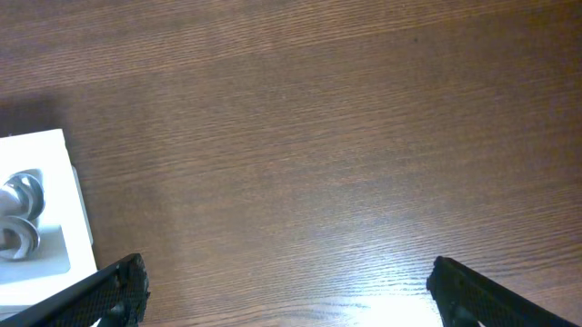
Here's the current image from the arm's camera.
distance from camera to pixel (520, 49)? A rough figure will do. I'd estimate 12in.
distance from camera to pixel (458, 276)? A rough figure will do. I'd estimate 3in.
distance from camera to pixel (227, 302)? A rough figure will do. I'd estimate 12in.
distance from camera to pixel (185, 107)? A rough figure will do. I'd estimate 11in.
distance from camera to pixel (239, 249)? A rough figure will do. I'd estimate 12in.
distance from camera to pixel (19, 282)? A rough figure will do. I'd estimate 10in.
